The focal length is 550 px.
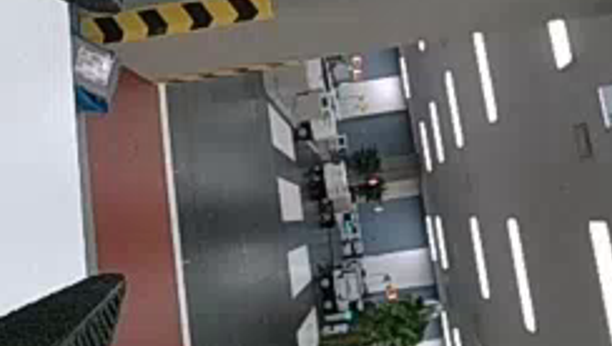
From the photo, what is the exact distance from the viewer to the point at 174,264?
10.382ft

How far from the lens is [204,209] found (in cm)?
384.6

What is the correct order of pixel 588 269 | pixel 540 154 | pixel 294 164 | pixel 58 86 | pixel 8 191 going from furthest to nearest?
pixel 294 164 → pixel 540 154 → pixel 588 269 → pixel 58 86 → pixel 8 191

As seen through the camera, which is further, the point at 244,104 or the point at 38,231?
the point at 244,104

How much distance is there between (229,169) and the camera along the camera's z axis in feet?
15.32

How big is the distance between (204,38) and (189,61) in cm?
32.1

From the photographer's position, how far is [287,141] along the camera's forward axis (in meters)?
8.37

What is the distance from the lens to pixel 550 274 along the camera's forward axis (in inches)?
209.76

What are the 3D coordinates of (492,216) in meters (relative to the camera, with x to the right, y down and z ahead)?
(2.613, 0.610, 7.515)

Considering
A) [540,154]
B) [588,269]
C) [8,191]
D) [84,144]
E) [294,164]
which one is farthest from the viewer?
[294,164]

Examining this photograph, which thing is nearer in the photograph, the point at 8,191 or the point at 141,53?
the point at 8,191

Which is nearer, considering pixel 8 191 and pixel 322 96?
pixel 8 191

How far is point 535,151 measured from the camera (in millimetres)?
5169

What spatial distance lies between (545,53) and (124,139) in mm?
3479

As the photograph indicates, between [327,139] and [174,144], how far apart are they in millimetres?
7322

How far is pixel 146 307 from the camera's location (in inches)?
108.45

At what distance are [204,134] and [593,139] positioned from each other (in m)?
2.83

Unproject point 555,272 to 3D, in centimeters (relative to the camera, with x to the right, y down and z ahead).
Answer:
(239.3, 94.8, 513.8)

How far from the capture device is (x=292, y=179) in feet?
27.55

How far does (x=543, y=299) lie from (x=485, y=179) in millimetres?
2266

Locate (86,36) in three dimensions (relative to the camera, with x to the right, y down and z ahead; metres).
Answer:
(-0.913, -0.573, 2.288)

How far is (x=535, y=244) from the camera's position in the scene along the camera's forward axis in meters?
5.68

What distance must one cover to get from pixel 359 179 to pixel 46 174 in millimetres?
12088
